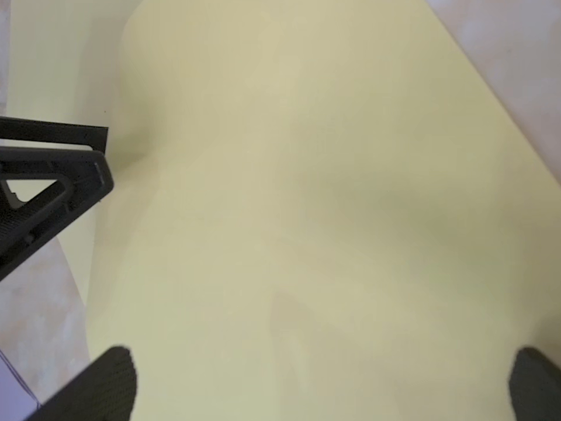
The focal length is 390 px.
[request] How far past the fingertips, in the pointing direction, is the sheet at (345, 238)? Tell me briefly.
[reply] Roughly 41 mm.
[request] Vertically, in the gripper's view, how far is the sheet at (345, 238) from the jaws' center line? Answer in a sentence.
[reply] Go 8 mm up.
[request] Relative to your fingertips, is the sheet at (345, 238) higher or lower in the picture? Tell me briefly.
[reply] The sheet at (345, 238) is higher in the picture.
